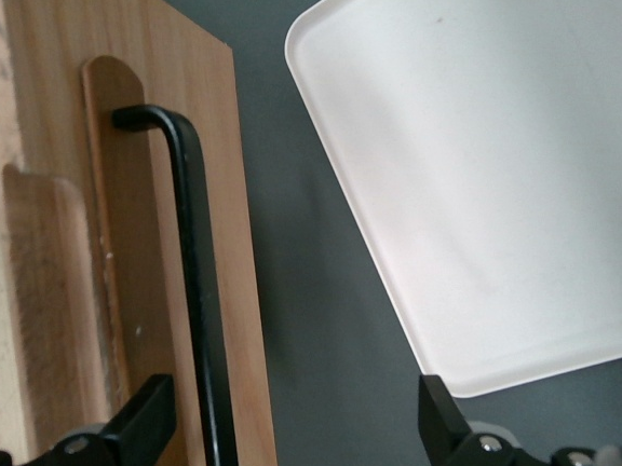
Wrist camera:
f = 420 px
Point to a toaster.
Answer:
I can't spot any toaster.
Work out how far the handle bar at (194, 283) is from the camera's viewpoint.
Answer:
It's roughly 148 mm from the lens.
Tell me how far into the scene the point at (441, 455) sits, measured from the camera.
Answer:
The point at (441, 455) sits about 112 mm away.
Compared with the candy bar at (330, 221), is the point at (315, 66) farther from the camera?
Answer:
I can't tell, because I don't see any candy bar.
